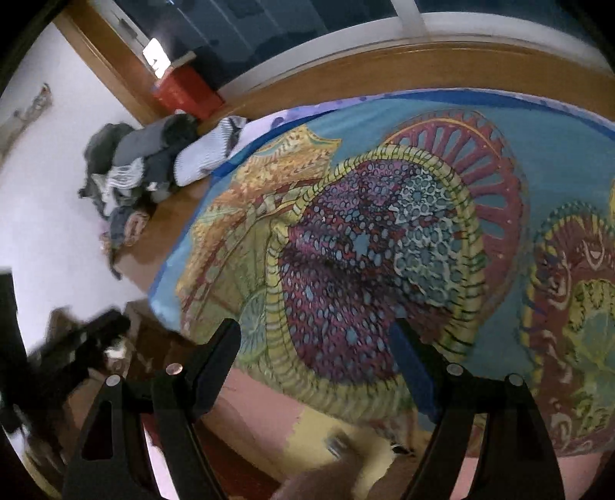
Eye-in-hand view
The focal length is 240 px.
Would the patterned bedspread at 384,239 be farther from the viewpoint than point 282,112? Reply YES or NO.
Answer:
NO
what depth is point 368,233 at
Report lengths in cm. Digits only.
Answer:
19.3
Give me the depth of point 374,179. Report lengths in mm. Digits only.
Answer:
220
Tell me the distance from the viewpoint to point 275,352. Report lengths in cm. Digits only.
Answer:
17.6
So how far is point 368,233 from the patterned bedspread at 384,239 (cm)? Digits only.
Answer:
1.6
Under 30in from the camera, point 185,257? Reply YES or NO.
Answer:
YES
